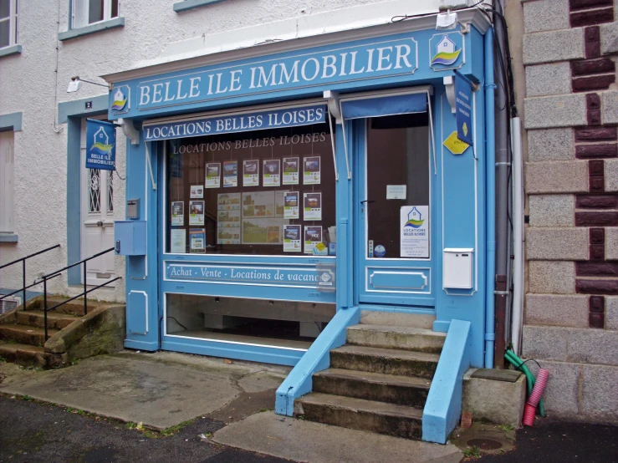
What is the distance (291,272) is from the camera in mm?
6945

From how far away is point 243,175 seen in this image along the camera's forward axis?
750 centimetres

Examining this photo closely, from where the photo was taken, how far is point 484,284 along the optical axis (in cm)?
573

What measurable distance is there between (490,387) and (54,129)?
7.13 metres

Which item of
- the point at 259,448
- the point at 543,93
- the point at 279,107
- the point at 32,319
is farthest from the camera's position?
the point at 32,319

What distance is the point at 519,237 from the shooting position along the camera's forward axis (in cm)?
567

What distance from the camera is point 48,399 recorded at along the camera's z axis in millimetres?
6043

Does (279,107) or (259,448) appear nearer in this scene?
(259,448)

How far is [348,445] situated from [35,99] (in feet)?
24.0

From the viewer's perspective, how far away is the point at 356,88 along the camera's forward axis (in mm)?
6164

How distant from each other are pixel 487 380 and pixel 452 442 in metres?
0.71

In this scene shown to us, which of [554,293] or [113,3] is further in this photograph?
[113,3]

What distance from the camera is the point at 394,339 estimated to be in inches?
235

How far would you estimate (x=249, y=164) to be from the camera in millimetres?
7465

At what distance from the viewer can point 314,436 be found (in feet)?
16.2

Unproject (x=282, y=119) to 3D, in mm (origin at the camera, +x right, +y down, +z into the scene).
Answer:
(-302, -1259, 6750)

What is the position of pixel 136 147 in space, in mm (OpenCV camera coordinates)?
(-2262, -1103, 7859)

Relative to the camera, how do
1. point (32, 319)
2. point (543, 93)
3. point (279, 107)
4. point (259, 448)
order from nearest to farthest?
1. point (259, 448)
2. point (543, 93)
3. point (279, 107)
4. point (32, 319)

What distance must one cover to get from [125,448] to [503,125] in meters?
4.46

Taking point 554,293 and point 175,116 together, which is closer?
point 554,293

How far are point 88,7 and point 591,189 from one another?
745 cm

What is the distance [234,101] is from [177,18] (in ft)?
5.89

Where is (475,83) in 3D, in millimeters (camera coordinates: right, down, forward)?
(1620, -1445, 5828)
